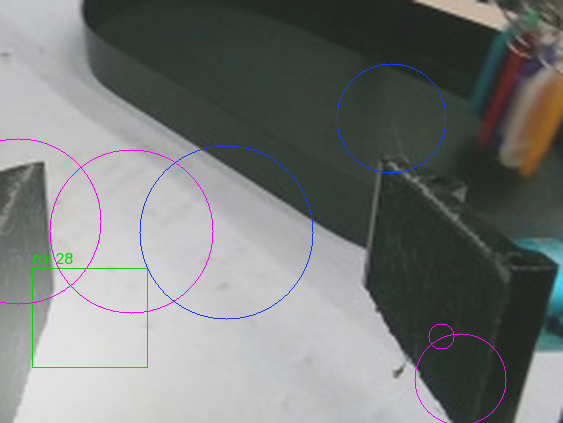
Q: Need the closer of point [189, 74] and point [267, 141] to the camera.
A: point [267, 141]
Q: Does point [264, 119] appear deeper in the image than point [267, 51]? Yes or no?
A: No.
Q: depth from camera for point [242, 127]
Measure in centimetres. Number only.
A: 26.5
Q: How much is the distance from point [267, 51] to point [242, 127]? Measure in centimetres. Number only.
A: 12.0
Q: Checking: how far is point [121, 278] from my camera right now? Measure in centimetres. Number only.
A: 22.7
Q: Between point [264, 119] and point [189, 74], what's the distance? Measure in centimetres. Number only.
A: 5.9
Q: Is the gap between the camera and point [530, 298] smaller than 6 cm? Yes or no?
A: No.
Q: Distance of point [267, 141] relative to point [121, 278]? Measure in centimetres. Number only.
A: 8.3
